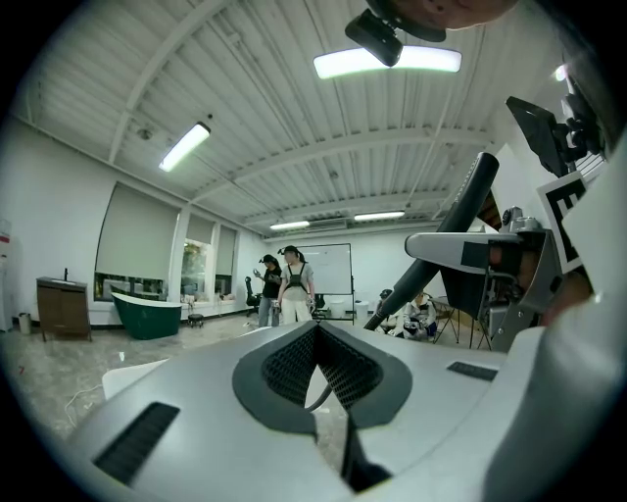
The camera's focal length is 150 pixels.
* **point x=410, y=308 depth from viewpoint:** 202 centimeters
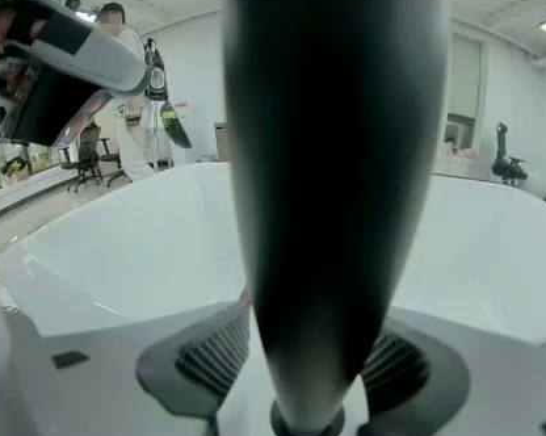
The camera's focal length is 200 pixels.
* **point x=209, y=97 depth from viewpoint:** 294 centimeters
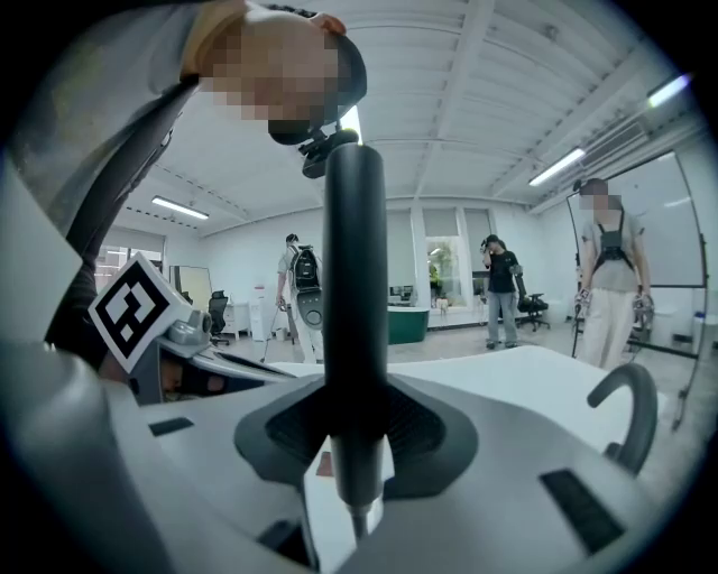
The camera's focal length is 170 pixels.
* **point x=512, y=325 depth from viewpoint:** 178 centimeters
